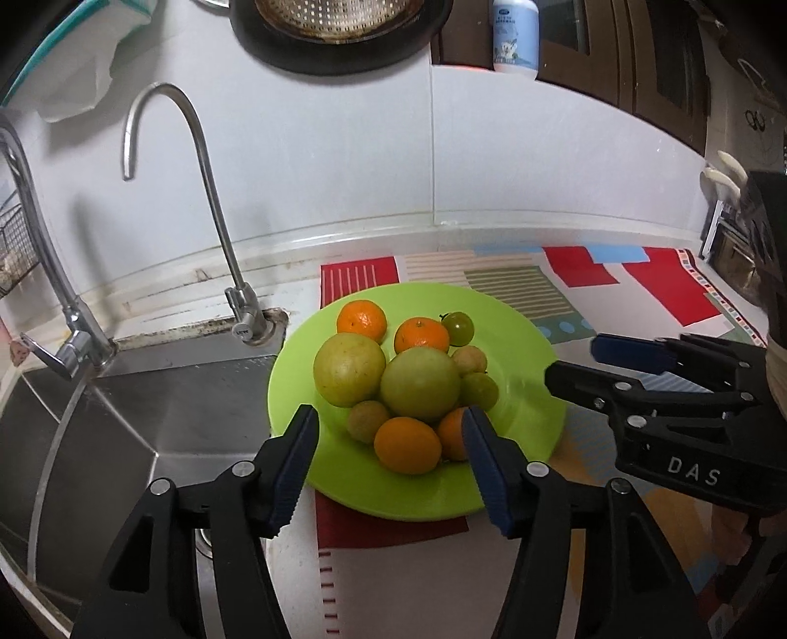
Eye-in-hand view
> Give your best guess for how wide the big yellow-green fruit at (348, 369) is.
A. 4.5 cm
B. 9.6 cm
A
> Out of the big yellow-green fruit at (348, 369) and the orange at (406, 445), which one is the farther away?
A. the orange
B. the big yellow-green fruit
B
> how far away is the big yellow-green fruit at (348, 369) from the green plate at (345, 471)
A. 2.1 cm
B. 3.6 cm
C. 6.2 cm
C
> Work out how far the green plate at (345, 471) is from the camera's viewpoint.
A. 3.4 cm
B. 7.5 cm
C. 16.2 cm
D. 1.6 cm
C
